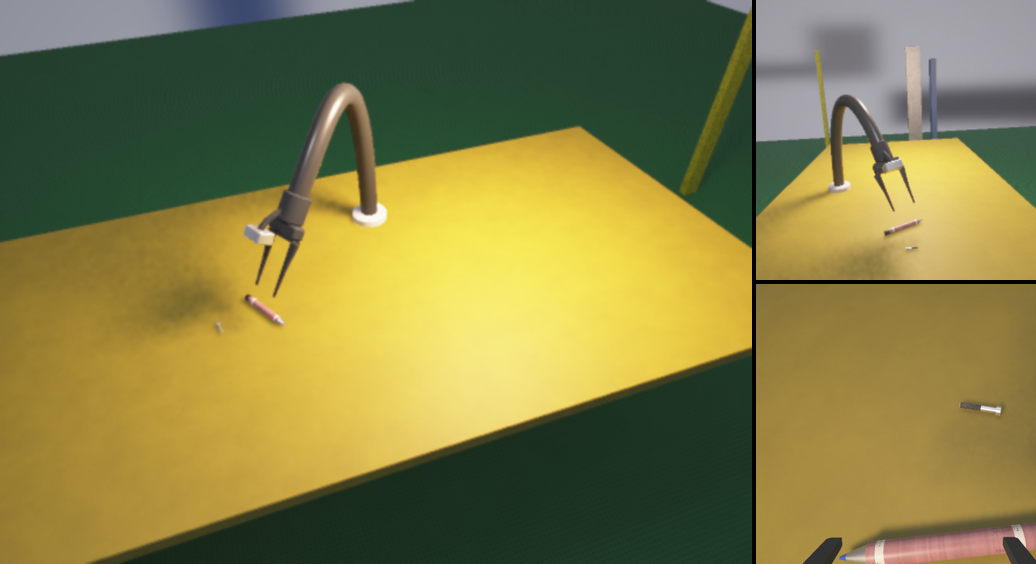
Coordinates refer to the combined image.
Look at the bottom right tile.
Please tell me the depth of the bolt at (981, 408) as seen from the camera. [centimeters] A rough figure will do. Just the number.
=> 20
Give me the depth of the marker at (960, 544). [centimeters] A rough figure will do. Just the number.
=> 15
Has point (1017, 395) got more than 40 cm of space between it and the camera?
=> no
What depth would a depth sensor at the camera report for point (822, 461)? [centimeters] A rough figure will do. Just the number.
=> 22
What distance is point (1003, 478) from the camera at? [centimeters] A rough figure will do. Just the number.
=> 17
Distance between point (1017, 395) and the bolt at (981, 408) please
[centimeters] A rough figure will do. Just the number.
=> 3
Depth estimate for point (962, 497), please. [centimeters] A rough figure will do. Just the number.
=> 17
